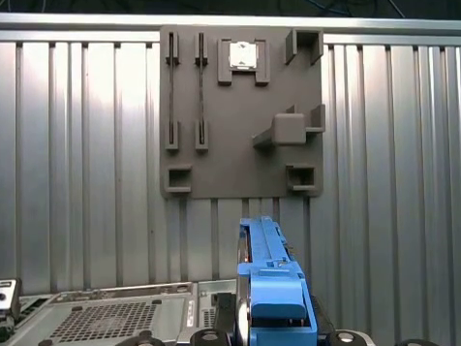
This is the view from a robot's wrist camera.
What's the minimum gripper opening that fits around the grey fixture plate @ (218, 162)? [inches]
I'd say 7.9in.
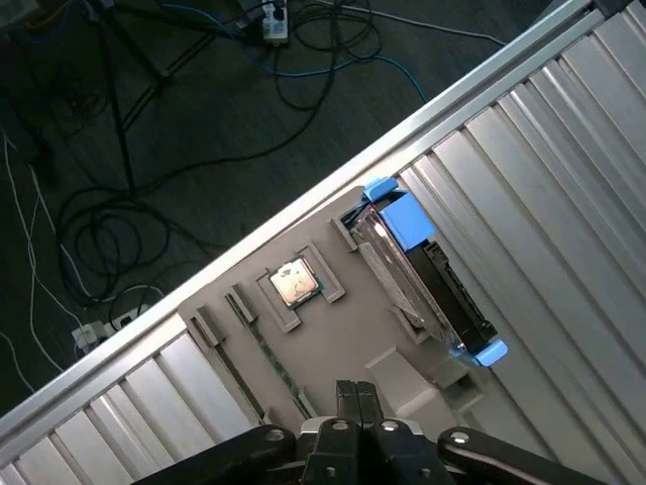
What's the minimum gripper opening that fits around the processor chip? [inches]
I'd say 1.4in.
